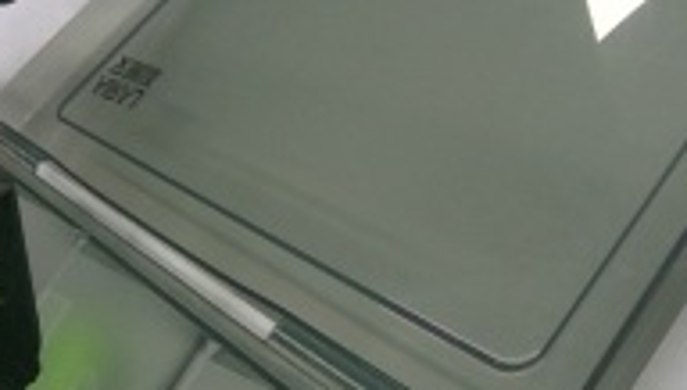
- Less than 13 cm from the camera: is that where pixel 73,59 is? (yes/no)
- no
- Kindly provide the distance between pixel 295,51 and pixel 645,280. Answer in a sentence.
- It comes to 12.1 cm.
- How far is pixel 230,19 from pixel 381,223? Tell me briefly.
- Straight line: 10.5 cm.
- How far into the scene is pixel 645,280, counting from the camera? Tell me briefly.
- Looks like 13.4 cm.
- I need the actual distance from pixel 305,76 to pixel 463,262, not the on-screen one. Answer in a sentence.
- My estimate is 7.9 cm.
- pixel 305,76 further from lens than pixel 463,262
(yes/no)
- yes
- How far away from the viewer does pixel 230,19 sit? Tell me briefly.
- Looks like 24.5 cm.
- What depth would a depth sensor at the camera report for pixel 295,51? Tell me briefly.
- 21.9 cm.
